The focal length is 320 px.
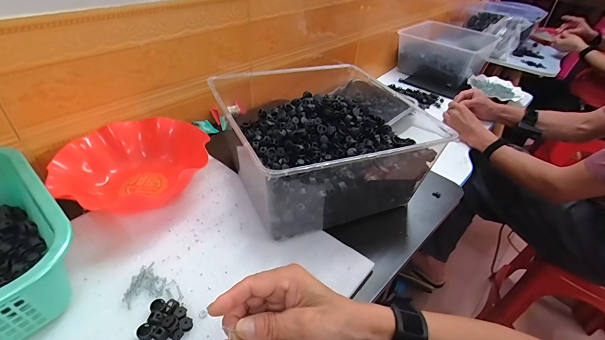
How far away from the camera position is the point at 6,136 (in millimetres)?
474

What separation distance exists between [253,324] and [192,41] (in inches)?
21.75

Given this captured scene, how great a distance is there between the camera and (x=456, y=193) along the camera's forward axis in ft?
1.900

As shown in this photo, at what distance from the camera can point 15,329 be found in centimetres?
31.8

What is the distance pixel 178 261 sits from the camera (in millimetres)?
429

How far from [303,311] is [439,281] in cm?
123.9

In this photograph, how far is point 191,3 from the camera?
1.933 feet

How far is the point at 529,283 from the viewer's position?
3.250 feet

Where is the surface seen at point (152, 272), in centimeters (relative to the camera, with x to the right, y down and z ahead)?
(-19.2, 13.2, 41.2)

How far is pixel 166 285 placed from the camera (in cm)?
39.9

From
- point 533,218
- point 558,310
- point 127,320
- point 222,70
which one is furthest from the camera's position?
point 558,310

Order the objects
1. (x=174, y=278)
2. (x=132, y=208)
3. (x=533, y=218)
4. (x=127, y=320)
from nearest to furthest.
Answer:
1. (x=127, y=320)
2. (x=174, y=278)
3. (x=132, y=208)
4. (x=533, y=218)

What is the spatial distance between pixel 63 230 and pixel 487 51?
1653 millimetres

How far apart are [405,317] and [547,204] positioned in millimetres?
745

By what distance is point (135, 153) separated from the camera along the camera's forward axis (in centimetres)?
58.2

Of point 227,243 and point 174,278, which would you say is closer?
point 174,278

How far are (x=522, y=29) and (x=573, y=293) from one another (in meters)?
1.164

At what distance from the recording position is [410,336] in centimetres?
31.0

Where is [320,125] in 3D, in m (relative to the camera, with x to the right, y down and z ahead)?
(0.032, -0.079, 0.569)

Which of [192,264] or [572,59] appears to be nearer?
[192,264]

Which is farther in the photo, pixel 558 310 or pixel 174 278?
pixel 558 310

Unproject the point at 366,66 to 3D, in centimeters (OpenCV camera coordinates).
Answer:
(26.4, -42.9, 133.1)

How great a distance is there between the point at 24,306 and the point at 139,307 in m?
0.106
